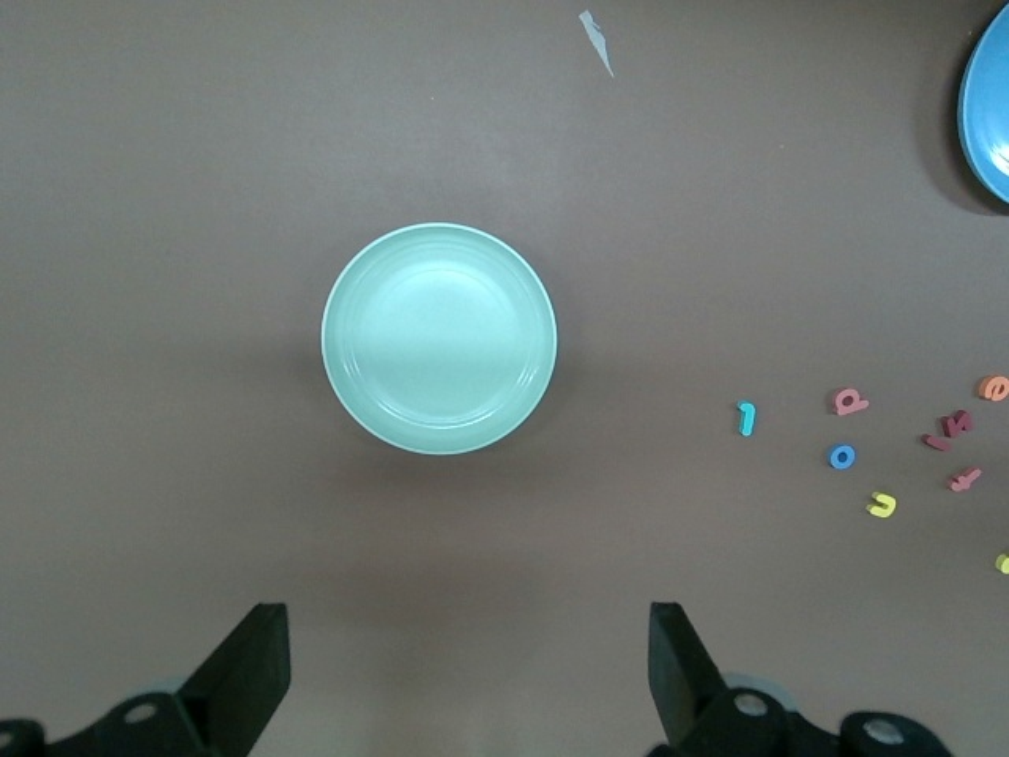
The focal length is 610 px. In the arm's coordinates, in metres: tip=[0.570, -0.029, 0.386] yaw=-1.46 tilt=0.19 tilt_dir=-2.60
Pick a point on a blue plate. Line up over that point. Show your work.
Blue plate: pixel (439, 327)
Going straight down, the gripper lands at: (462, 344)
Gap right in the picture: about -0.019 m
Gap up in the picture: about 0.015 m
Picture right, in the arm's axes = (cos(yaw), sin(yaw)) = (cos(-1.46), sin(-1.46)) = (0.111, -0.994)
Picture up, in the arm's axes = (-sin(yaw), cos(yaw)) = (0.994, 0.111)
Move = gap right * picture right + gap up * picture up = -0.019 * (0.111, -0.994) + 0.015 * (0.994, 0.111) = (0.013, 0.021) m
Goal = tip + move = (0.570, -0.029) + (0.013, 0.021) = (0.583, -0.008) m
Distance to move = sqrt(0.013^2 + 0.021^2) = 0.025 m
Lined up before moving (within 0.02 m)? 0.025 >= 0.02, so no
